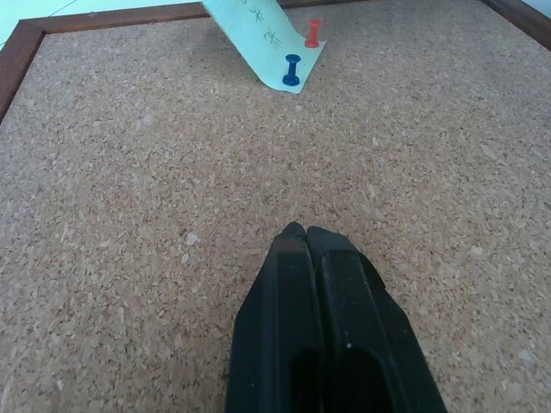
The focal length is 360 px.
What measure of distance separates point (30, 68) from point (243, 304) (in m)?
0.18

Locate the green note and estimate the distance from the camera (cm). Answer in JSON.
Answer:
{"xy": [258, 25], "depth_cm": 16.4}

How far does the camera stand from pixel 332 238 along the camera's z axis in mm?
92

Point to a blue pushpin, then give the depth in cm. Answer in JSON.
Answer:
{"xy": [291, 71], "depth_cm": 15.6}

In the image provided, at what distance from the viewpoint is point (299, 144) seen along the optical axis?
134mm

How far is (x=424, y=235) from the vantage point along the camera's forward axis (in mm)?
106

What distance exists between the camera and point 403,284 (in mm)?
96

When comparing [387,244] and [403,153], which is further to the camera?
[403,153]

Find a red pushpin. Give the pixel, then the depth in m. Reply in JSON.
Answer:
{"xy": [313, 31], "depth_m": 0.176}

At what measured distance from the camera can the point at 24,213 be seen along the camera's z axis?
0.12 meters

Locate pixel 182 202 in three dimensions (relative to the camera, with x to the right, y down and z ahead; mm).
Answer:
(-31, -1, 117)

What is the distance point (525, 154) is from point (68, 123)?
179 millimetres

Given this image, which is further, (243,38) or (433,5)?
(433,5)

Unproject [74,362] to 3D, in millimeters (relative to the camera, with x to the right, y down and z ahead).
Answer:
(-49, 39, 86)

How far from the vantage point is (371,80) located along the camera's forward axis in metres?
0.16

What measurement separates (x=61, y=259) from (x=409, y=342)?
0.10 m

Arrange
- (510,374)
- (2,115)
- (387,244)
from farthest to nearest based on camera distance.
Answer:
1. (2,115)
2. (387,244)
3. (510,374)

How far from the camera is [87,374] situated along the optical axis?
8.4cm

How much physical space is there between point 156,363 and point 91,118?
11.0cm

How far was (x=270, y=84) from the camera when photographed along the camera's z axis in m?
0.16
